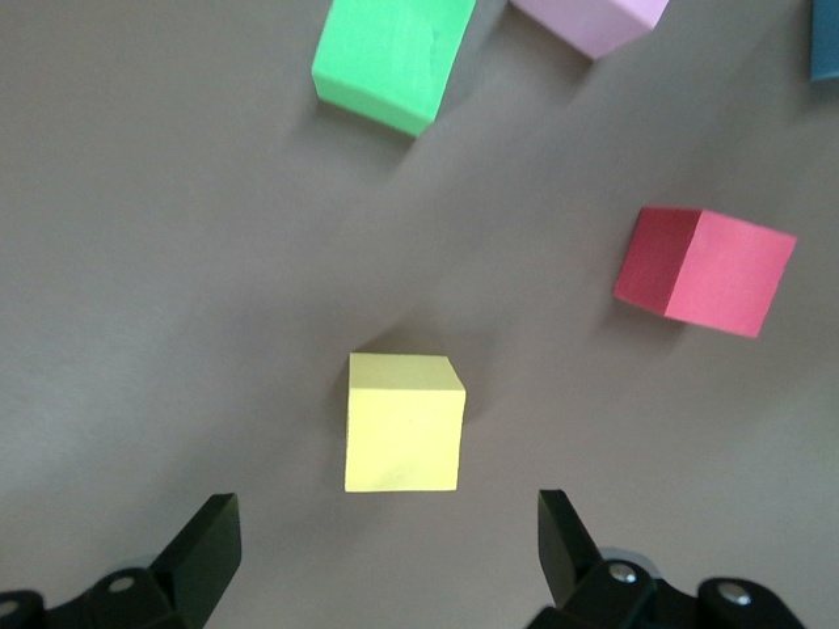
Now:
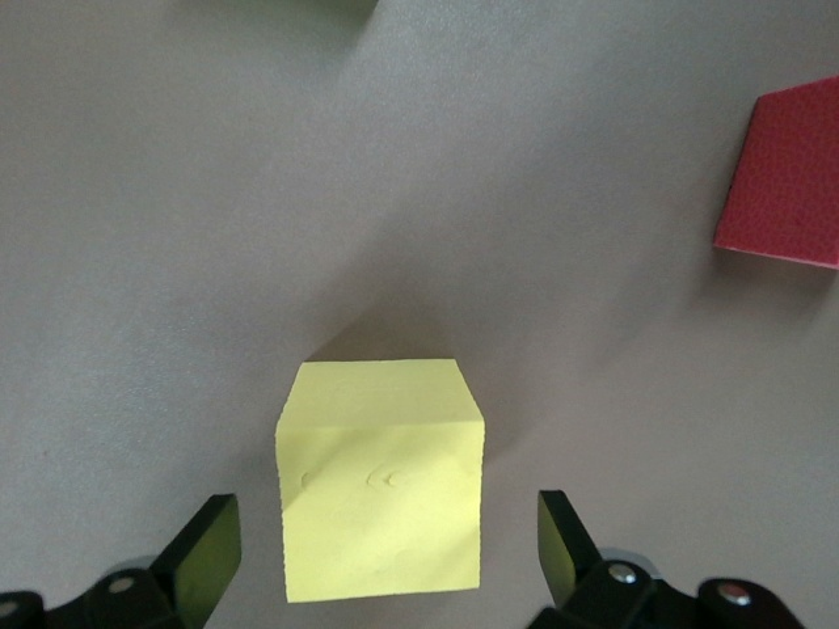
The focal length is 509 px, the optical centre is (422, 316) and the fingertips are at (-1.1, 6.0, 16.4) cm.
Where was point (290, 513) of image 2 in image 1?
[353, 436]
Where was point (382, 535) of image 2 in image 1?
[402, 455]
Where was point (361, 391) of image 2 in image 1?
[391, 371]
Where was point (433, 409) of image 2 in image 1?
[436, 383]
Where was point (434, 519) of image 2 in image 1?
[433, 447]
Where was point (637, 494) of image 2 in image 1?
[559, 452]
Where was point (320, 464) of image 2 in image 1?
[371, 409]
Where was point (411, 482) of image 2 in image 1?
[421, 424]
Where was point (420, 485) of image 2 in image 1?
[426, 426]
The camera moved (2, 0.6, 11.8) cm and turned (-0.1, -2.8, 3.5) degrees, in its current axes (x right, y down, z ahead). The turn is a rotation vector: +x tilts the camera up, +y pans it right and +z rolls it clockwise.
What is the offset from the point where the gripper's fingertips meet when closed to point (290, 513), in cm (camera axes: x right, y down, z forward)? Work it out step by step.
Same point in image 1: (353, 436)
Lens distortion: small
With the camera's turn undone = (353, 436) rotated by (0.1, 2.8, -3.5) degrees = (386, 438)
Parallax in x = 386 - 290 = 96 px
Pixels from centre = 386 - 422 = -36 px
Depth = (focal length * move right - pixels from centre * move ahead) / parallax = (509 * 2 - (-36) * 11.8) / 96 = (1018 - (-424.8)) / 96 = 1442.8 / 96 = 15.0 cm
Right of the camera = (x - centre x) * depth / focal length = (290 - 422) * 15.0 / 509 = -3.9 cm
Down from the camera = (y - centre y) * depth / focal length = (513 - 316) * 15.0 / 509 = 5.8 cm
Offset = (right, down, depth) - fingertips = (-3.9, 5.8, 15.0) - (-1.1, 6.0, 16.4) = (-2.8, -0.2, -1.4) cm
If I closed now, would that point be between the fingertips? maybe
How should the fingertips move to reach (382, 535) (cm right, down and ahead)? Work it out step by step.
Same point in image 1: (402, 455)
Lens distortion: small
With the camera's turn undone = (402, 455) rotated by (0.1, 2.8, -3.5) degrees = (435, 454)
Parallax in y = 454 - 535 = -81 px
Pixels from centre = 454 - 316 = 138 px
Depth = (focal length * move down - pixels from centre * move ahead) / parallax = (509 * 0.6 - 138 * 11.8) / (-81) = (305.4 - 1628.4) / (-81) = -1323 / (-81) = 16.3 cm
Right of the camera = (x - centre x) * depth / focal length = (382 - 422) * 16.3 / 509 = -1.3 cm
Down from the camera = (y - centre y) * depth / focal length = (535 - 316) * 16.3 / 509 = 7.0 cm
Offset = (right, down, depth) - fingertips = (-1.3, 7.0, 16.3) - (-1.1, 6.0, 16.4) = (-0.2, 1.0, -0.1) cm
If I closed now, would that point be between the fingertips? maybe
